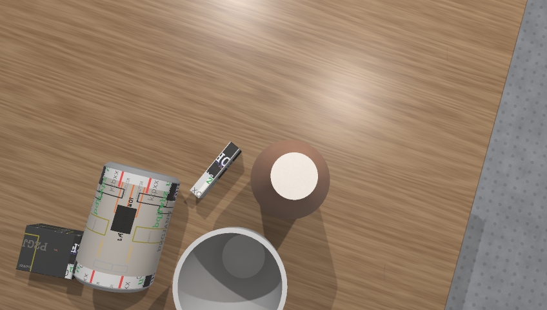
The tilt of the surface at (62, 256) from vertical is 90°.
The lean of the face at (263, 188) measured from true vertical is 28°.
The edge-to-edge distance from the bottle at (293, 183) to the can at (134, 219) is 8 centimetres.
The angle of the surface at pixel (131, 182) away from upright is 83°.
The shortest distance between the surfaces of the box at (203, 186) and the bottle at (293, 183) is 3 centimetres.
